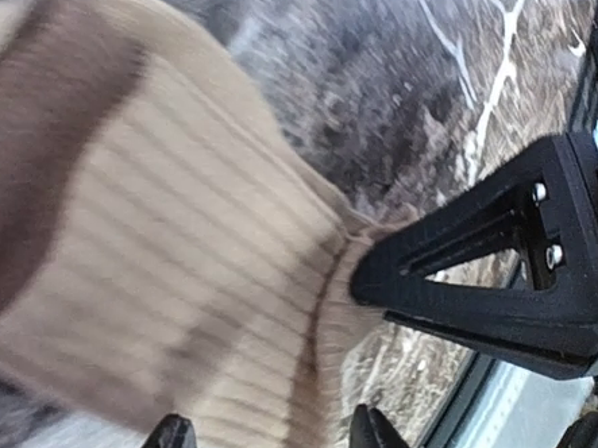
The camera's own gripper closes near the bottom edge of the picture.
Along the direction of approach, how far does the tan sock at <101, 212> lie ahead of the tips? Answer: 0.7 in
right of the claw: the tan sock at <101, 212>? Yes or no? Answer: No
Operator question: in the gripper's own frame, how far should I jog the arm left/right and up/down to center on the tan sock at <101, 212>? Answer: 1.4 in left, 1.8 in up
